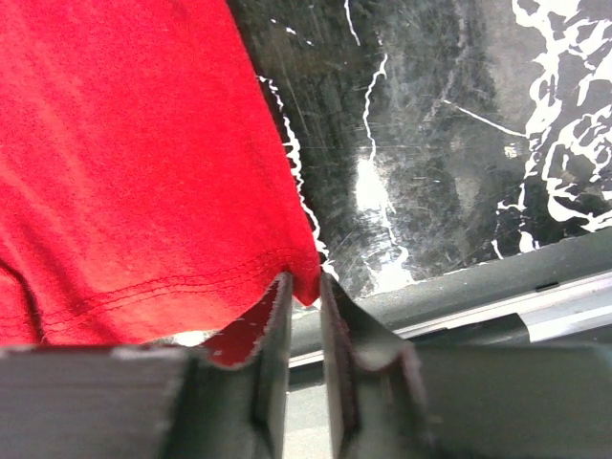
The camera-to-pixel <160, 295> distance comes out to 144 mm.
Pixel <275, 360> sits 75 mm from the camera.
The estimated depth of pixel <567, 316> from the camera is 172 mm.
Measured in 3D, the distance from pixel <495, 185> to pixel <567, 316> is 85 mm.
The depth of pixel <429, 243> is 146 mm.
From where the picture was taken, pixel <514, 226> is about 143 mm away.
